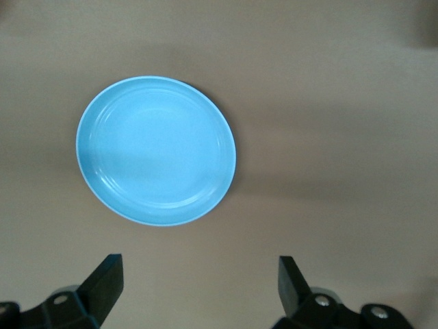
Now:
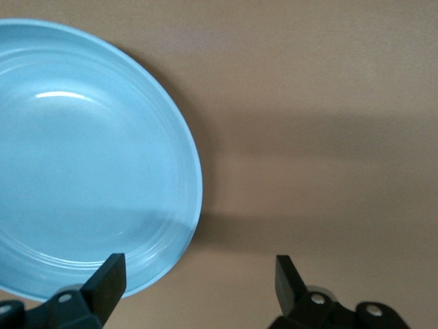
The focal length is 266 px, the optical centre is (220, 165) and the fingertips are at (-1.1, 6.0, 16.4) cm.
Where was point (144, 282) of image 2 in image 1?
[203, 210]
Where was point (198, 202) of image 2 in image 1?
[234, 164]
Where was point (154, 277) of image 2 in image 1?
[211, 206]
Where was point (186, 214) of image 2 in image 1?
[226, 171]
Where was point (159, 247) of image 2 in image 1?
[211, 190]
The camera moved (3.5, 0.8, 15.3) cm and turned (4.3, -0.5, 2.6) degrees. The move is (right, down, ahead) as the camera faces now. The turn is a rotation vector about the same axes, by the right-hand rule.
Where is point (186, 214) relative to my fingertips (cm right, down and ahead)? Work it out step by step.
In image 1: (226, 171)
Lens distortion: small
Corrected for the turn = (226, 171) rotated by (-4.3, 0.5, -2.6) degrees = (229, 191)
Shift in x = 229 - 186 = 43 px
Pixels from centre = 229 - 220 = 9 px
Depth = (focal length * move right - pixels from centre * move ahead) / shift = (266 * 3.5 - 9 * 15.3) / 43 = (931 - 137.7) / 43 = 793.3 / 43 = 18.4 cm
Right of the camera = (x - centre x) * depth / focal length = (186 - 220) * 18.4 / 266 = -2.4 cm
Down from the camera = (y - centre y) * depth / focal length = (214 - 165) * 18.4 / 266 = 3.4 cm
Offset = (right, down, depth) - fingertips = (-2.4, 3.4, 18.4) - (-1.1, 6.0, 16.4) = (-1.3, -2.6, 2.0) cm
Between the fingers? no
